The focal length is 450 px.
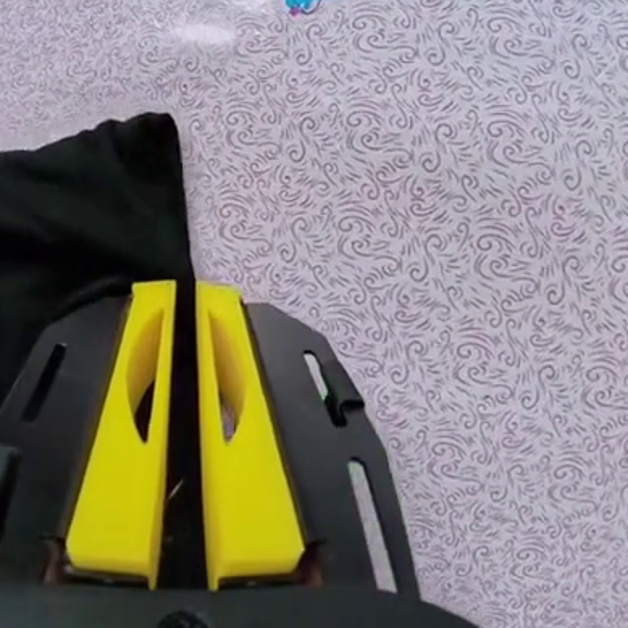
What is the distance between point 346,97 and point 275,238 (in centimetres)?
10.3

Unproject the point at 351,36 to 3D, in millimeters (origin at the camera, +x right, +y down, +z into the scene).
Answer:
(33, -176, 265)

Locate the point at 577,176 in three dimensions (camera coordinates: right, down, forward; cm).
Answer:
(16.0, -7.6, 24.8)

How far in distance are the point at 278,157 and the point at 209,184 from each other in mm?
55

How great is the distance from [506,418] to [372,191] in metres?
0.166

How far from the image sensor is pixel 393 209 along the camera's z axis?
280 millimetres

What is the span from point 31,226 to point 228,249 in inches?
6.96

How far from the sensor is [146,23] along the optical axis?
0.975 feet

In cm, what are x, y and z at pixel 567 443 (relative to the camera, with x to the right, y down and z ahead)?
(16.9, 8.3, 27.8)

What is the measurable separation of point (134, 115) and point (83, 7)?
5.20 inches

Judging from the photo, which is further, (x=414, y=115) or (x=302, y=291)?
(x=302, y=291)

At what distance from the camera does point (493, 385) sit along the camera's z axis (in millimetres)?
285

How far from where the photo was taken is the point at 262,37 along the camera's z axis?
0.278 m

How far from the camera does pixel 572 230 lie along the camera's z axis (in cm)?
25.6

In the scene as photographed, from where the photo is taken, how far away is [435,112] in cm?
26.1

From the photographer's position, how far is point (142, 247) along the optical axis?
306 mm

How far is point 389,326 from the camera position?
294 mm

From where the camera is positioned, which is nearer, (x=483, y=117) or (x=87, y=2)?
(x=483, y=117)

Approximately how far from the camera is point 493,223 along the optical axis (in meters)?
0.267

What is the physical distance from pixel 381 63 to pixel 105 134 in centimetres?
20.0

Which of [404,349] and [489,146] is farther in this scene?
[404,349]
